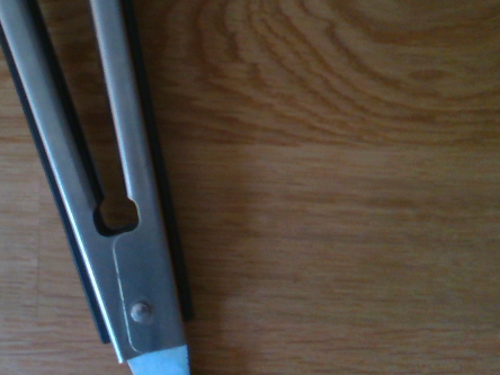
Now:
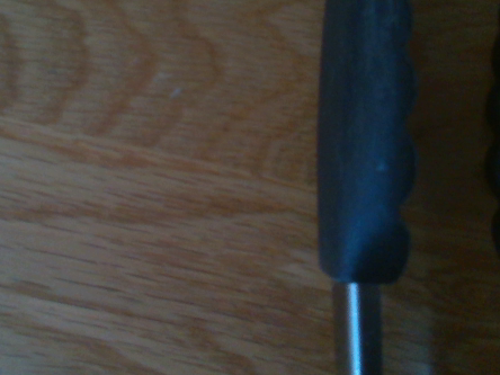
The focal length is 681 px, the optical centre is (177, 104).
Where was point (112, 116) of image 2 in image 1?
out of view
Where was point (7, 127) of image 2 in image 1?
out of view
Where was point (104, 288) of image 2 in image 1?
out of view
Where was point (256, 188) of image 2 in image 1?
out of view
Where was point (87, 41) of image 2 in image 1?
out of view
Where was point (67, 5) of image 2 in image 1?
out of view
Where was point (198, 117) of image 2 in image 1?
out of view
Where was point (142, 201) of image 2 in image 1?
out of view
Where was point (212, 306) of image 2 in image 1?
out of view
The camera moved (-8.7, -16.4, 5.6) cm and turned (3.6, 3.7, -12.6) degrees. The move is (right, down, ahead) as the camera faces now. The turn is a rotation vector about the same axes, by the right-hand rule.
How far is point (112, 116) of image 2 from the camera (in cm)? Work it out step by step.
In image 1: out of view, so can't triangulate
Estimated depth ≈ 15.5 cm
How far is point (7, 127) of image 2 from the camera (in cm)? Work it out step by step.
In image 1: out of view, so can't triangulate
Estimated depth ≈ 15.4 cm
